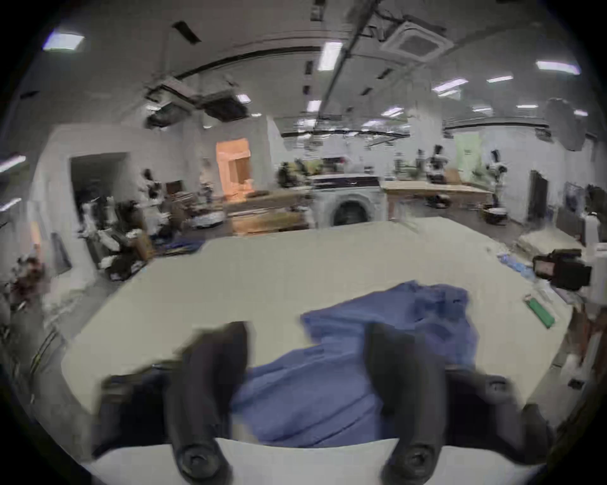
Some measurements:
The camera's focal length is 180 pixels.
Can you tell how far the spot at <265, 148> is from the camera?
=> approximately 557.4 centimetres
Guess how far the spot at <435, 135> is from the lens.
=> approximately 459.0 centimetres
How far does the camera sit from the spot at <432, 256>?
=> approximately 62.0 centimetres
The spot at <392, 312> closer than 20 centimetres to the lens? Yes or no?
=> no
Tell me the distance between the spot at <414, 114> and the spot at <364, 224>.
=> approximately 685.0 centimetres
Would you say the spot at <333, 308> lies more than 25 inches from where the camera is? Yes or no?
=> no
